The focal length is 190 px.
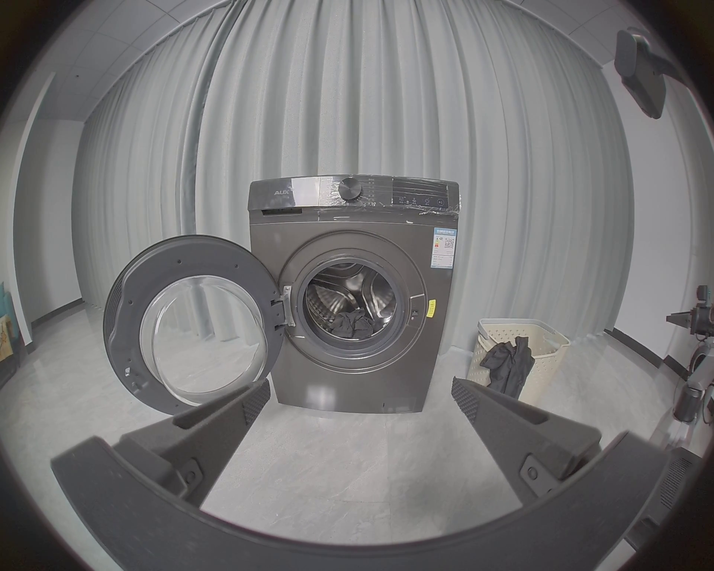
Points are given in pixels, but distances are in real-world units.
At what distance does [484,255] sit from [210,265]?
117.9 centimetres

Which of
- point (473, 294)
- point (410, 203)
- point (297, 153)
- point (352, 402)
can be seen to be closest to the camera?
point (410, 203)

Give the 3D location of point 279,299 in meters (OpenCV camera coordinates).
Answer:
(-0.227, 0.043, 0.543)

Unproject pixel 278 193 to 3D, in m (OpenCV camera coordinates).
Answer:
(-0.216, -0.251, 0.482)

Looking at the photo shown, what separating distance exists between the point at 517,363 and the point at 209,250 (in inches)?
36.36

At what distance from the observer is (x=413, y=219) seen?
0.49 metres

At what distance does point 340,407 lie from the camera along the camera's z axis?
68.7 cm

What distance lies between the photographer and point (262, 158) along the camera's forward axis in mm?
817

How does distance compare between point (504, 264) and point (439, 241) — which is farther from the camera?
point (504, 264)

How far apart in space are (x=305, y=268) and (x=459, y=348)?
43.15 inches

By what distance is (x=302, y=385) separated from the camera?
0.67 m

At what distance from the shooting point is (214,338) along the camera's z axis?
3.665 ft

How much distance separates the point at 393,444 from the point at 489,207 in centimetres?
118.1

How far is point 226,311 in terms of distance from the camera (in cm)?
106.7

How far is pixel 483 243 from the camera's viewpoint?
0.93 meters

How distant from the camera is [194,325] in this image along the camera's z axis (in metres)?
1.08

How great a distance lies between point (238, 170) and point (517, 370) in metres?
1.53

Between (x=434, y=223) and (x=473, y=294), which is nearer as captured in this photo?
(x=434, y=223)

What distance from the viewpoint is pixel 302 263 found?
547mm

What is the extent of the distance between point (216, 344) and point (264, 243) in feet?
3.26

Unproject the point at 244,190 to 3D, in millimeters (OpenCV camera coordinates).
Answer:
(-615, -517, 905)

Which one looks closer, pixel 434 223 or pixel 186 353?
pixel 434 223

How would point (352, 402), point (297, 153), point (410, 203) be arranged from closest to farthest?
point (410, 203), point (352, 402), point (297, 153)
